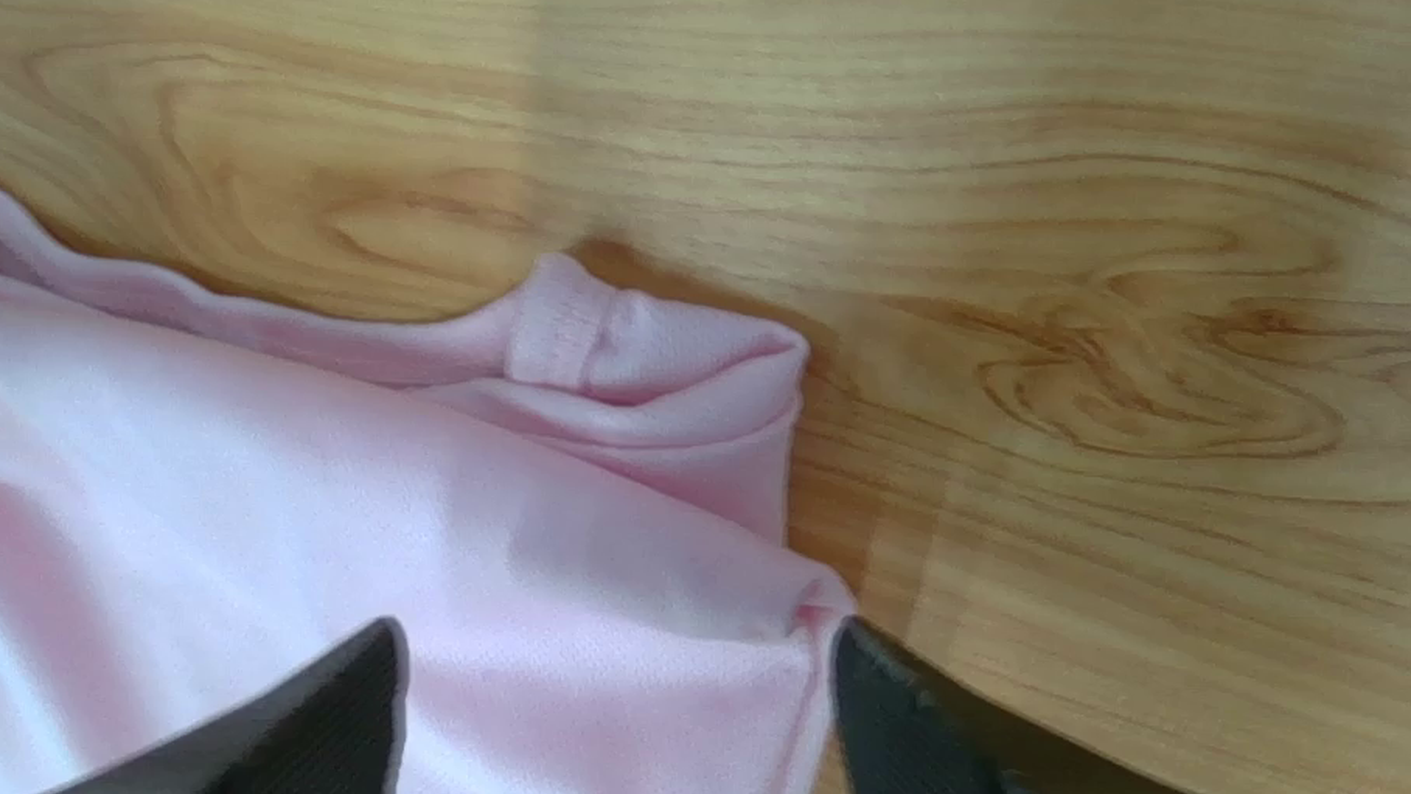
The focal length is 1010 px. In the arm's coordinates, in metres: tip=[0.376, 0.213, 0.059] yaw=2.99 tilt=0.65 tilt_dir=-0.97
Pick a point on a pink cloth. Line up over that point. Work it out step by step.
Pink cloth: pixel (187, 473)
Where the gripper would land: (656, 593)
Offset right in the image ≈ -0.103 m
Offset up in the image ≈ 0.003 m
Image right, in the arm's axes = (cos(yaw), sin(yaw)) = (cos(2.99), sin(2.99)) = (-0.989, 0.151)
Image up, in the arm's axes = (-sin(yaw), cos(yaw)) = (-0.151, -0.989)
Move = offset right × image right + offset up × image up = -0.103 × (-0.989, 0.151) + 0.003 × (-0.151, -0.989) = (0.101, -0.019) m
New position = tip + move = (0.376, 0.213) + (0.101, -0.019) = (0.477, 0.194) m
Length of the move = √(0.101² + (-0.019)²) = 0.103 m
Already lined up (within 0.02 m)? 0.103 ≥ 0.02, so no
